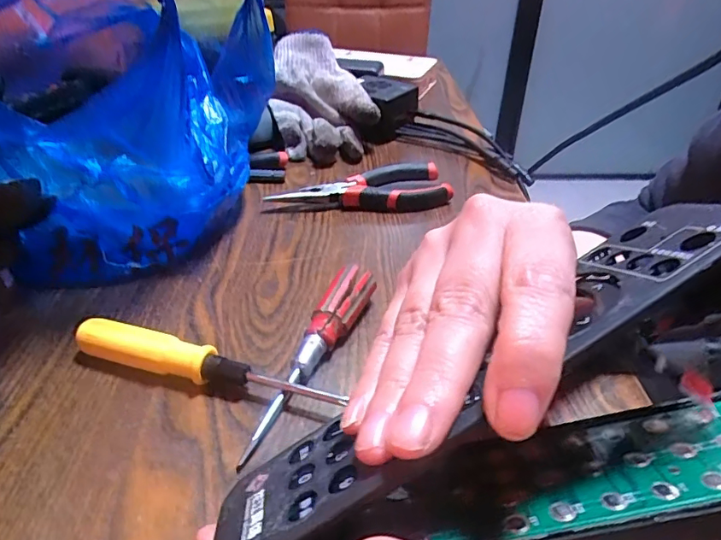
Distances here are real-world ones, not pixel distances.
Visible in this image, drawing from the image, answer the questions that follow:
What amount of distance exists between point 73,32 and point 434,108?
465 millimetres

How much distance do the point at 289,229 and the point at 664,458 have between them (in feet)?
1.054

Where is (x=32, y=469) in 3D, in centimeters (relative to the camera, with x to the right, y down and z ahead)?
(-14.9, 9.0, 22.7)

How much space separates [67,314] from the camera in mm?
315

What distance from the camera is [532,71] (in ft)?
5.737

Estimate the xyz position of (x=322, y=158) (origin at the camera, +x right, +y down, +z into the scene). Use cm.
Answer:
(-3.8, -11.3, 50.6)

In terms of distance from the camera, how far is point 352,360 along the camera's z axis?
0.288 metres

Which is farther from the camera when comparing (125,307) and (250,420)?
(125,307)

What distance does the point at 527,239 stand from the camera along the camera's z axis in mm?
148

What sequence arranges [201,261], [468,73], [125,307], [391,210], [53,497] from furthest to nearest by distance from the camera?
[468,73], [391,210], [201,261], [125,307], [53,497]

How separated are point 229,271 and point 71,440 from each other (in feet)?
0.490

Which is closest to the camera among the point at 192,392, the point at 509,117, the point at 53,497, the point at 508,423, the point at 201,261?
the point at 508,423

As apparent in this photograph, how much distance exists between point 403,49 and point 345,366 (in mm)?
1303

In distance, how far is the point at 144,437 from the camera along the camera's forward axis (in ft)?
0.797

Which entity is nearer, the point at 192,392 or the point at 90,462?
the point at 90,462

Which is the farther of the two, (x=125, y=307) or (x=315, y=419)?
(x=125, y=307)

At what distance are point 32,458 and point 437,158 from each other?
17.02 inches

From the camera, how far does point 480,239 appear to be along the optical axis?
159mm

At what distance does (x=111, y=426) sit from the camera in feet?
0.813

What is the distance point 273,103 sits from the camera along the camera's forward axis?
0.535 metres

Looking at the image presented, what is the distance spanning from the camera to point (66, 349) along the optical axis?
0.288 m

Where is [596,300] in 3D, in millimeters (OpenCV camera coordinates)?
(66, 8, 139)

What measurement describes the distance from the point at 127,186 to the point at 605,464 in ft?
1.044
